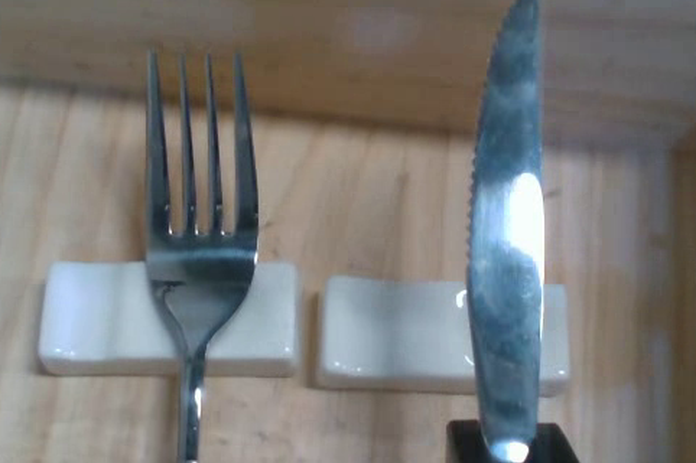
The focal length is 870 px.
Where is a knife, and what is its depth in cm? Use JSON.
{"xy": [507, 196], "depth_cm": 16.6}
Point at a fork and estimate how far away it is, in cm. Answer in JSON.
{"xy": [201, 271], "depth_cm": 25.0}
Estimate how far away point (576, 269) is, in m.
0.283
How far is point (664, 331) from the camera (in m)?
0.276
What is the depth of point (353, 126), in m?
0.297
